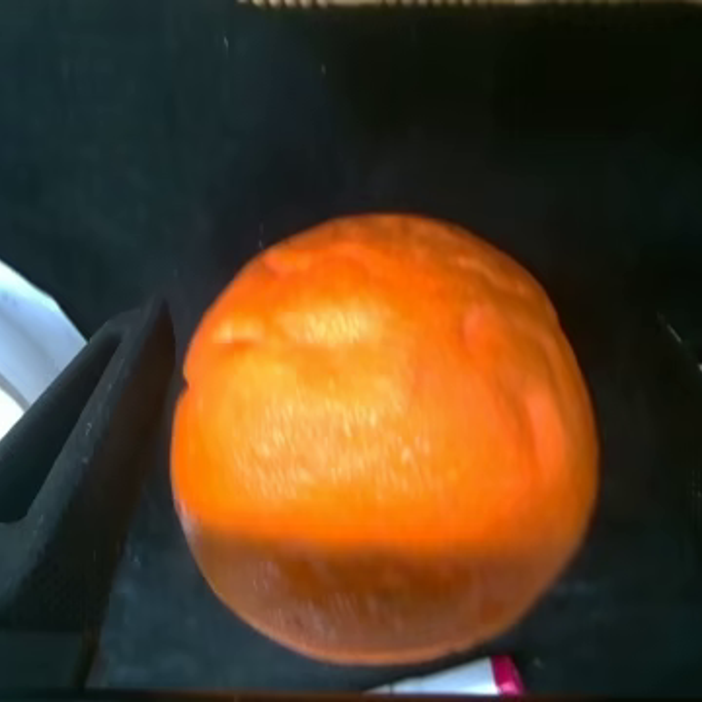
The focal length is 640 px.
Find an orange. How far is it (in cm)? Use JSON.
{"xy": [389, 441], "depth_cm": 7.8}
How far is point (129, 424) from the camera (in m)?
0.101
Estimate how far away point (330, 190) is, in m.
0.131
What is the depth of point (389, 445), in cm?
7.8
